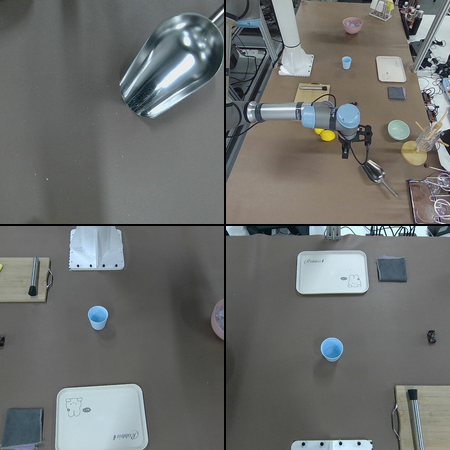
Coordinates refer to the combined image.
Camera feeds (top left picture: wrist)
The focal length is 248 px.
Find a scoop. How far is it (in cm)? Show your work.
Location: (173, 64)
Opposite edges: (155, 28), (214, 75)
Span in pixels = √((214 - 155)² + (75 - 28)²) = 75 px
Physical span ≈ 9.7 cm
Distance = focal length × physical span / span in pixels = 248 × 9.7 / 75 = 32.1 cm
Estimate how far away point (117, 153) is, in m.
0.361
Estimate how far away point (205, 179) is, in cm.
35.0
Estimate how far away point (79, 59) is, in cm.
36.6
